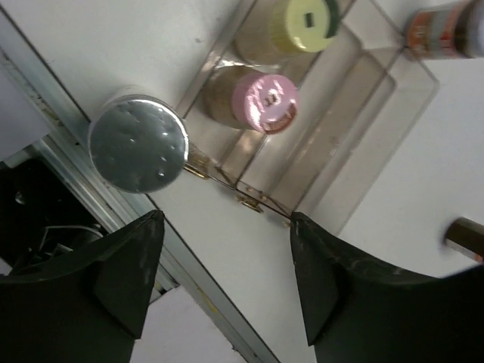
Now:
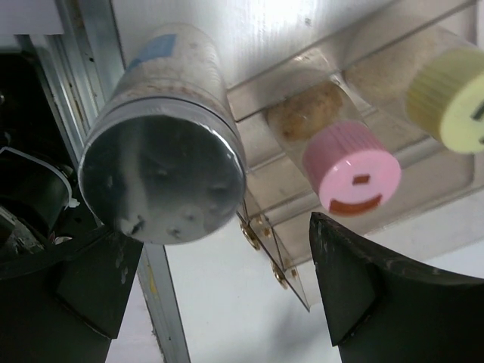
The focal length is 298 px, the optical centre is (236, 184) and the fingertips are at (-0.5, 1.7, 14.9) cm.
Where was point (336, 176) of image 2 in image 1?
[252, 106]
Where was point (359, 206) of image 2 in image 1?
[285, 118]
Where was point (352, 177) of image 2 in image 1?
[264, 101]
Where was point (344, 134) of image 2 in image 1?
[244, 81]
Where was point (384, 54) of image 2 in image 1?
[249, 27]
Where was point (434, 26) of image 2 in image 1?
out of view
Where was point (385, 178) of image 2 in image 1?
[285, 90]
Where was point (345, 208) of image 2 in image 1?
[278, 125]
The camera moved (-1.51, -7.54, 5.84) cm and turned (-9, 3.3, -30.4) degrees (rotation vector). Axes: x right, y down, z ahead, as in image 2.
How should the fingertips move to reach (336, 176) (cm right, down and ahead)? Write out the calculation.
Match in image 1: (252, 106)
Lens distortion: small
With the camera's turn undone = (252, 106) rotated by (9, -3.3, 30.4) degrees = (287, 72)
Parallax in y = 72 - 176 = -104 px
Pixels from centre = 72 - 184 = -112 px
Depth = (focal length * move down - pixels from centre * move ahead) / parallax = (298 * (-7.54) - (-112) * 5.84) / (-104) = (-2246.92 - (-654.08)) / (-104) = -1592.84 / (-104) = 15.3 cm
Right of the camera = (x - centre x) * depth / focal length = (336 - 236) * 15.3 / 298 = 5.1 cm
Down from the camera = (y - centre y) * depth / focal length = (176 - 184) * 15.3 / 298 = -0.4 cm
Offset = (right, down, depth) - fingertips = (5.1, -0.4, 15.3) - (-0.5, 1.7, 14.9) = (5.6, -2.1, 0.4) cm
Would the fingertips close on that exact spot? no
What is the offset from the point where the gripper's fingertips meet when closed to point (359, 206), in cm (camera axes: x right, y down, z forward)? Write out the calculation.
Match in image 1: (285, 118)
Lens distortion: small
With the camera's turn undone = (285, 118) rotated by (9, -3.3, 30.4) degrees = (310, 101)
Parallax in y = 101 - 206 = -105 px
Pixels from centre = 101 - 184 = -83 px
Depth = (focal length * move down - pixels from centre * move ahead) / parallax = (298 * (-7.54) - (-83) * 5.84) / (-105) = (-2246.92 - (-484.72)) / (-105) = -1762.2 / (-105) = 16.8 cm
Right of the camera = (x - centre x) * depth / focal length = (359 - 236) * 16.8 / 298 = 6.9 cm
Down from the camera = (y - centre y) * depth / focal length = (206 - 184) * 16.8 / 298 = 1.2 cm
Offset = (right, down, depth) - fingertips = (6.9, 1.2, 16.8) - (-0.5, 1.7, 14.9) = (7.4, -0.5, 1.9) cm
Would the fingertips close on that exact spot? no
